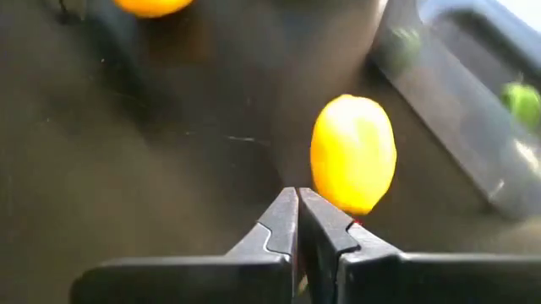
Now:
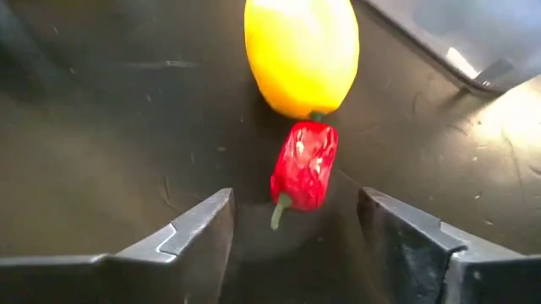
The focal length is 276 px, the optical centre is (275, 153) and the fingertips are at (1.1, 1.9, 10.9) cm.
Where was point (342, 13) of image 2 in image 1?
[385, 148]
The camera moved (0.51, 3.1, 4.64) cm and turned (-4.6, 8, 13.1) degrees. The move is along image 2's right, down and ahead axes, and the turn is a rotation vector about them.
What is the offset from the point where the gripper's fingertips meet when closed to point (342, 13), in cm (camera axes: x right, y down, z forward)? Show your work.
In image 1: (385, 148)
Lens distortion: small
Without the rotation = (385, 148) rotated by (4.6, -8, -13.1) degrees = (337, 107)
Parallax in y = 107 - 13 = 94 px
Pixels from centre = 107 - 153 = -46 px
Depth = (focal length × move down - pixels from centre × move ahead) / parallax = (276 × 3.1 - (-46) × 4.64) / 94 = (855.6 - (-213.44)) / 94 = 1069.04 / 94 = 11.4 cm
Right of the camera = (x - centre x) × depth / focal length = (342 - 275) × 11.4 / 276 = 2.8 cm
Down from the camera = (y - centre y) × depth / focal length = (13 - 153) × 11.4 / 276 = -5.8 cm
From the fingertips = (right, down, depth) - fingertips = (2.8, -5.8, 11.4) - (1.1, 1.9, 10.9) = (1.7, -7.7, 0.5) cm
Between the fingers? no
